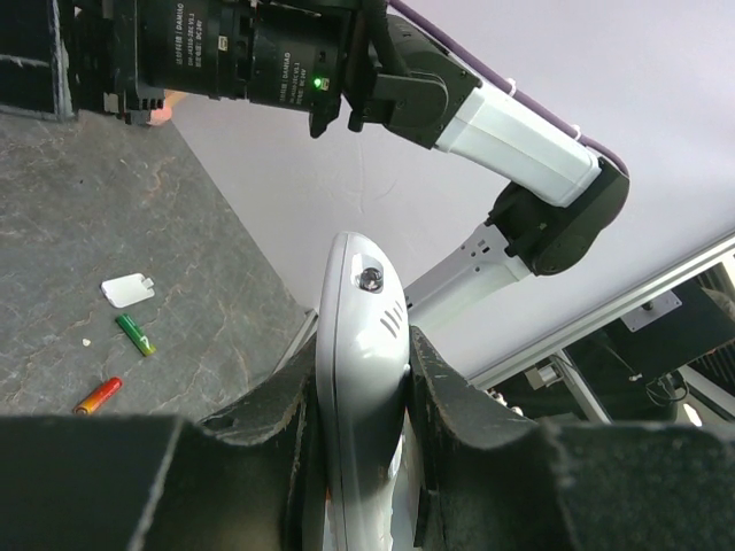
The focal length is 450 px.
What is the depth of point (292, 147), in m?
0.797
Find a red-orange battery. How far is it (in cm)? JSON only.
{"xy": [106, 390], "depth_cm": 33.2}
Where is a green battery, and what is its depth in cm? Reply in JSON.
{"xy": [133, 332], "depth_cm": 39.5}
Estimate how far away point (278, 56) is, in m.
0.249
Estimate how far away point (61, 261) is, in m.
0.375
